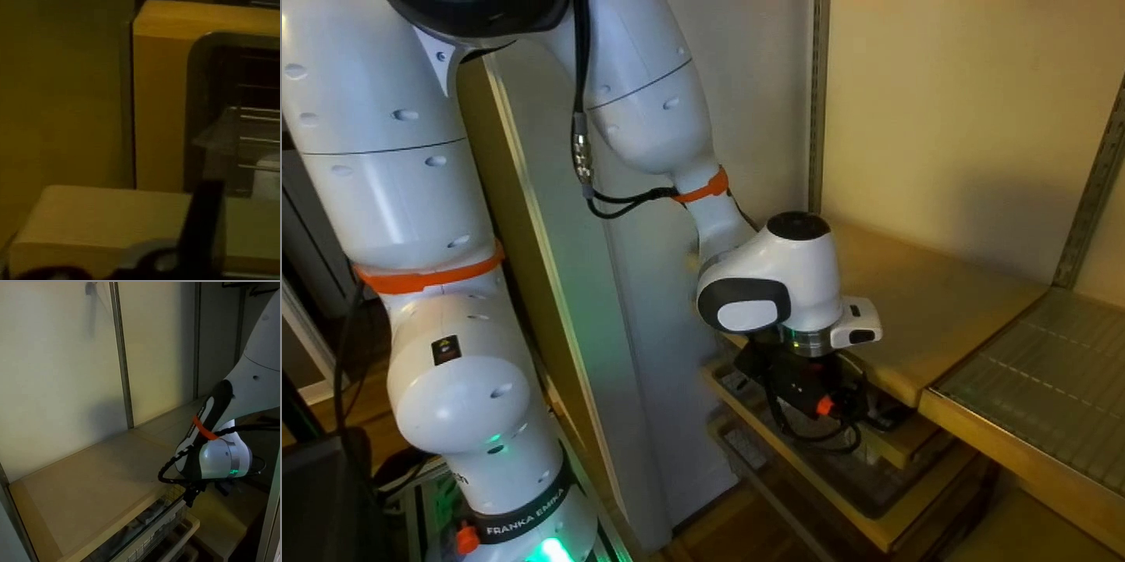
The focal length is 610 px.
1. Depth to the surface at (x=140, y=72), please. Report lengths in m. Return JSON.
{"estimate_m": 0.417}
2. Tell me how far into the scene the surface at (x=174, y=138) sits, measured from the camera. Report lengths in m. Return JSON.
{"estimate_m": 0.441}
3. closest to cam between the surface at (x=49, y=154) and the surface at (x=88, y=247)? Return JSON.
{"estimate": "surface at (x=88, y=247)"}
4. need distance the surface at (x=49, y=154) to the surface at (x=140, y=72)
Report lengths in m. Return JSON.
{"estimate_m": 0.322}
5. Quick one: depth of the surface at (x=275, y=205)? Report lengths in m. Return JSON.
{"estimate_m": 0.227}
